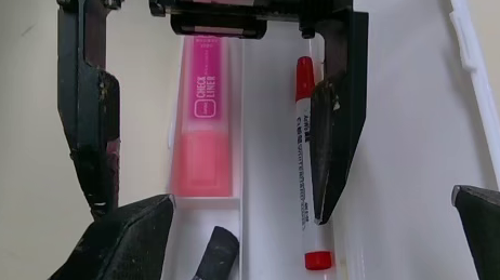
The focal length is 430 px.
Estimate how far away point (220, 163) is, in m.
0.223
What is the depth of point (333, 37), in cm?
15.1
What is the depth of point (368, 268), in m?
0.204
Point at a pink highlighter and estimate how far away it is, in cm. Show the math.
Pixel: (202, 129)
Edge pixels: (178, 117), (228, 117)
Span in pixels = 228 − 178 = 50 px
Physical span ≈ 2.7 cm
Distance = focal length × physical span / span in pixels = 430 × 2.7 / 50 = 23.2 cm
